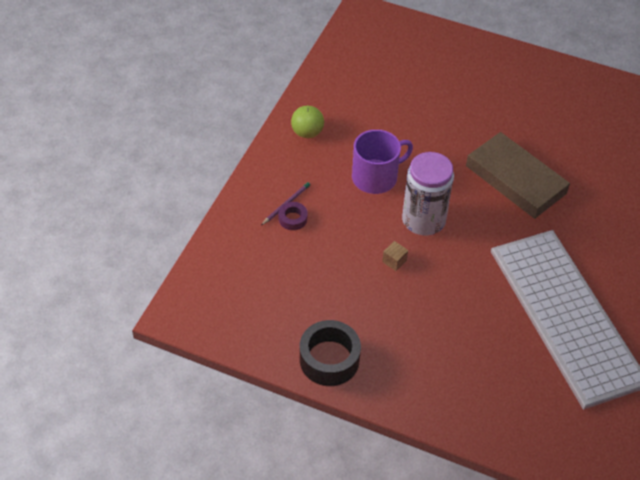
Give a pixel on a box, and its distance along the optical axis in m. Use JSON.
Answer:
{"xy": [517, 175], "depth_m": 2.131}

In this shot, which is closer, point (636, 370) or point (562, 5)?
point (636, 370)

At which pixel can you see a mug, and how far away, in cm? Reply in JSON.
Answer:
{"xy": [377, 152], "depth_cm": 217.2}

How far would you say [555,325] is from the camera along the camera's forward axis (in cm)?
194.1

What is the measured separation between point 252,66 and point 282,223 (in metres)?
1.30

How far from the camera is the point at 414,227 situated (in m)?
2.06

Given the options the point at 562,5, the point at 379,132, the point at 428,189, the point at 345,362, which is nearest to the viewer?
the point at 345,362

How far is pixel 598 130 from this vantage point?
225.6 centimetres

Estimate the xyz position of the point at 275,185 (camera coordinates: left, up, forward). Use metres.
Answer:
(0.088, 0.108, 2.148)

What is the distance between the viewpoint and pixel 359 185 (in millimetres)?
2139

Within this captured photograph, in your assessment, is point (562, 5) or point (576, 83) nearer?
point (576, 83)

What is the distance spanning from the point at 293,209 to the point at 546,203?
488mm

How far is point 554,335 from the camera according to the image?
1.93m

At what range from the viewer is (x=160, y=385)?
2600 mm

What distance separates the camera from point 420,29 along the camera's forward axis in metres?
2.44

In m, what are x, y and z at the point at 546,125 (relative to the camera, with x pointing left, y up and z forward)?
(-0.471, 0.238, 2.262)

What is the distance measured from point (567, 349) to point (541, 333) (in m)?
0.05

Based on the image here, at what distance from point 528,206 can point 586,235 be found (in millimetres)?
123

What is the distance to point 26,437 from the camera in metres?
2.51
